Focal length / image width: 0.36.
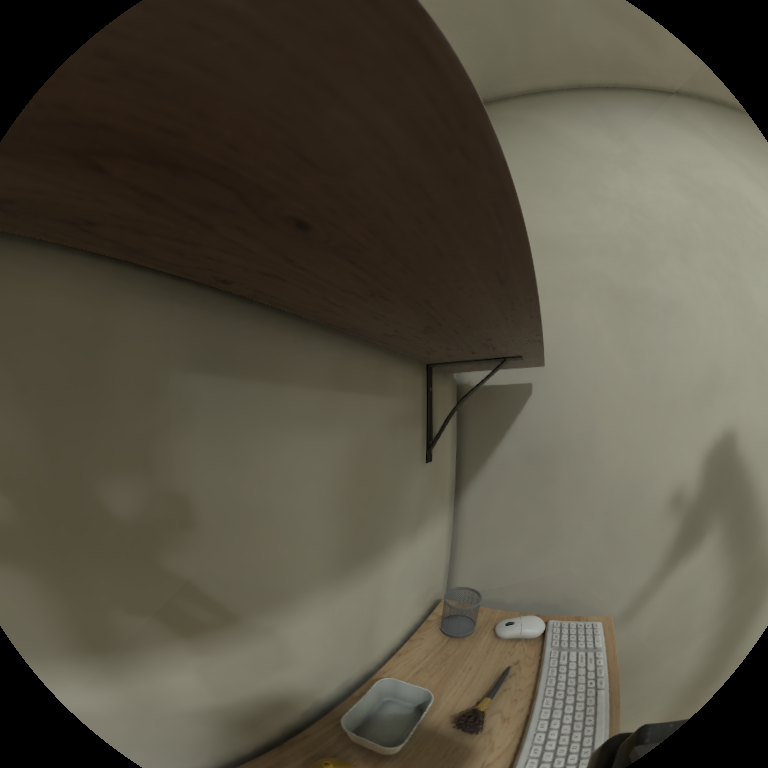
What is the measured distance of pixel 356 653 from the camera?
284 millimetres

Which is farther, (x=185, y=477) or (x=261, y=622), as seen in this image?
(x=261, y=622)

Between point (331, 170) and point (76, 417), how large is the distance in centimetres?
20.8

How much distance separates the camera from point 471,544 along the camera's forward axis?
23.06 inches

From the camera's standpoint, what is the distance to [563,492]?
0.486 meters

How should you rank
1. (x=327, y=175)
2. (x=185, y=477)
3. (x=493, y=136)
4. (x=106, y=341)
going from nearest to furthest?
(x=493, y=136) → (x=327, y=175) → (x=106, y=341) → (x=185, y=477)

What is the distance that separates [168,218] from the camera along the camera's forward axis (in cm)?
9.6

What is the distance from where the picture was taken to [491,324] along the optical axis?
0.915 feet

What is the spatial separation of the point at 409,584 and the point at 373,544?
188 mm

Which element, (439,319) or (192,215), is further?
(439,319)

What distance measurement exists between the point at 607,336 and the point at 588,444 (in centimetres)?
24.4

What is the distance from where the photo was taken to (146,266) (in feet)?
0.444

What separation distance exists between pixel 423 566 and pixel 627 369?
613 mm

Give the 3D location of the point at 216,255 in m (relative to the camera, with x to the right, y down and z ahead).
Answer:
(-0.110, -0.084, 0.142)

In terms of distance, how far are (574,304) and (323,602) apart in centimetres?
73.4

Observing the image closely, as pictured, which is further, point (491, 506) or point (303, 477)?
point (491, 506)

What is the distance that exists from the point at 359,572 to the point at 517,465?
423mm

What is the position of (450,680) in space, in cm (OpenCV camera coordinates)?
(11.8, 52.5, 26.7)

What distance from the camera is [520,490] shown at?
1.783ft

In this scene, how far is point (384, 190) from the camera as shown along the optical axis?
0.335ft

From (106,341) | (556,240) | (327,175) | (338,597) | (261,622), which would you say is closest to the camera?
(327,175)

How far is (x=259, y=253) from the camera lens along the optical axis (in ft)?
0.485

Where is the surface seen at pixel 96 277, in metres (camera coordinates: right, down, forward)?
(-0.198, -0.073, 0.102)
